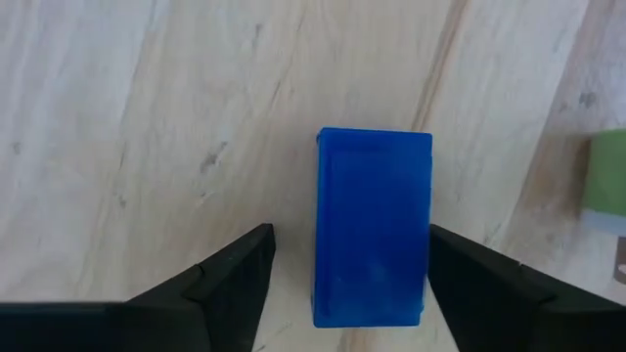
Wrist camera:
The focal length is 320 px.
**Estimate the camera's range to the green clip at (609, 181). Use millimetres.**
104 millimetres

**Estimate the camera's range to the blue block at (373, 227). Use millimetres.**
91 millimetres

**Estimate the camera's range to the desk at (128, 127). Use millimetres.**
102 millimetres

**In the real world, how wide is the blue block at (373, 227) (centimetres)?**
3.3 centimetres

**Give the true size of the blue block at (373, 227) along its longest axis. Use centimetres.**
5.8 centimetres

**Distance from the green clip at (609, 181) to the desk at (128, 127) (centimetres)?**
15.9 centimetres

